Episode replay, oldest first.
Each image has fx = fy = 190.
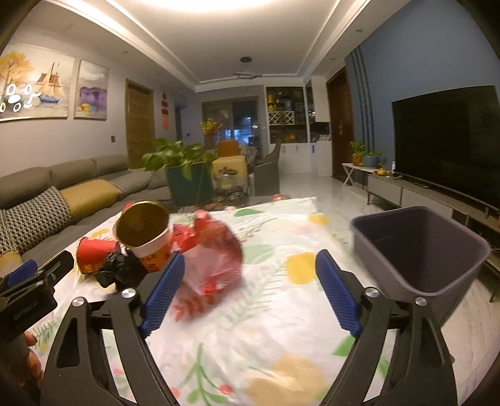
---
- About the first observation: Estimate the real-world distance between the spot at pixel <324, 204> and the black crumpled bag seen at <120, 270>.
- around 234.2 cm
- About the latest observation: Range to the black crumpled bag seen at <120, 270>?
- around 21.9 cm
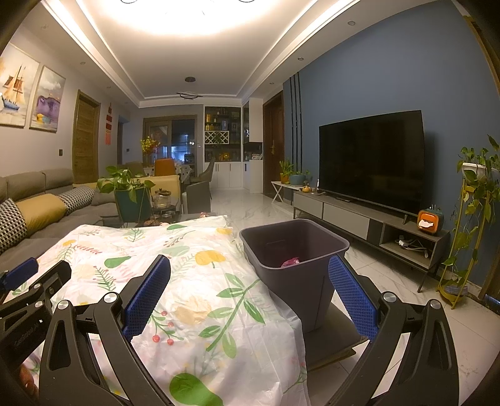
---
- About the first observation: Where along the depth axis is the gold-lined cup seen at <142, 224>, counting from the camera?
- around 24.4 cm
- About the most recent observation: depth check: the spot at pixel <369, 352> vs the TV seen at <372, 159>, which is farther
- the TV seen at <372, 159>
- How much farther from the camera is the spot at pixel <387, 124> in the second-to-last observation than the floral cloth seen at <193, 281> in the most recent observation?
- 153.6 cm
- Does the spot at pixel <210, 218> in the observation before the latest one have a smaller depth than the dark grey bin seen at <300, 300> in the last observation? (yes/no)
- yes
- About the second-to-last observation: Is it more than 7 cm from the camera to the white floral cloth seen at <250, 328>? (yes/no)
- yes
